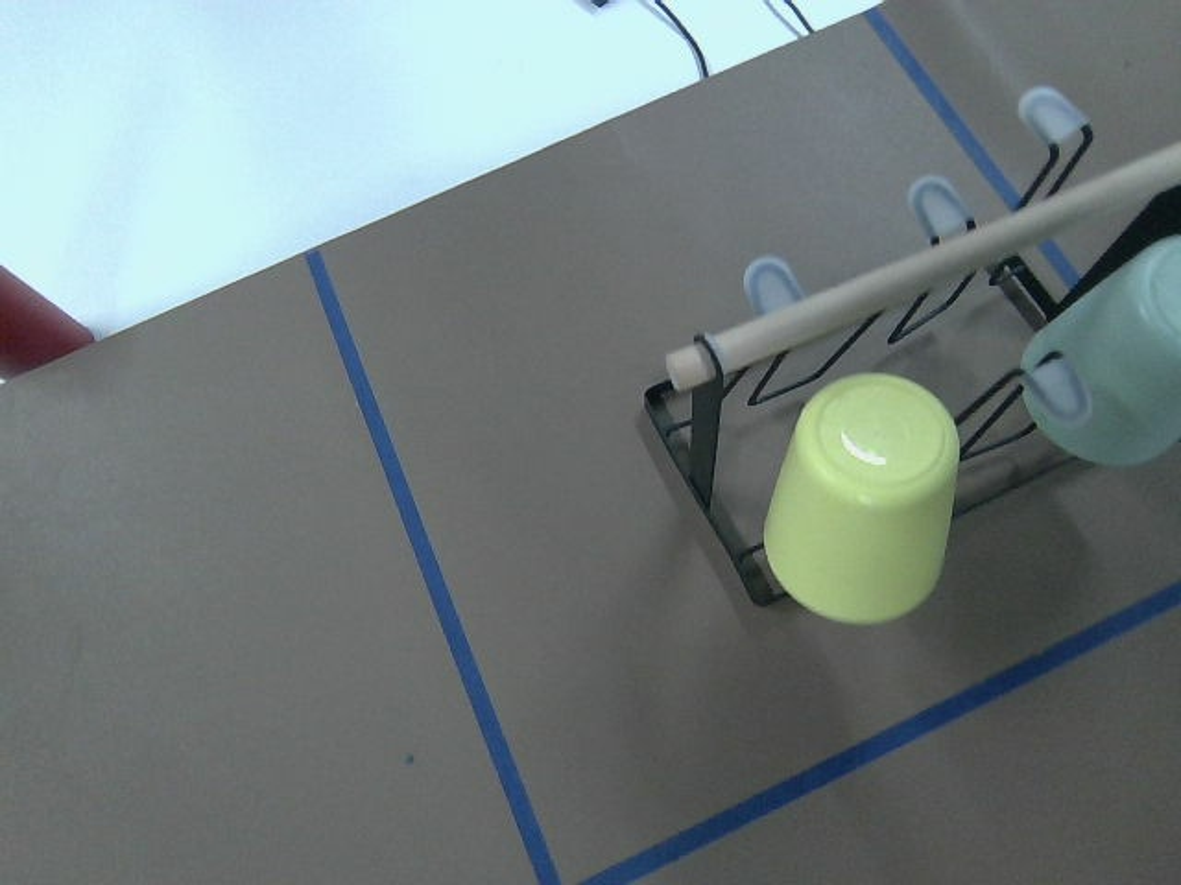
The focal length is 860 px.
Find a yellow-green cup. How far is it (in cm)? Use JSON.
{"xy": [862, 498], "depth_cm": 30.5}
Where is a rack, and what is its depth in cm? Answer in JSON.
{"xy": [711, 461], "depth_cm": 41.6}
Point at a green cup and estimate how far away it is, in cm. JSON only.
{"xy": [1126, 378], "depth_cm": 34.0}
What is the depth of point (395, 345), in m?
0.52
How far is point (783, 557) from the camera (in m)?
0.36
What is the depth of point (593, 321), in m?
0.52
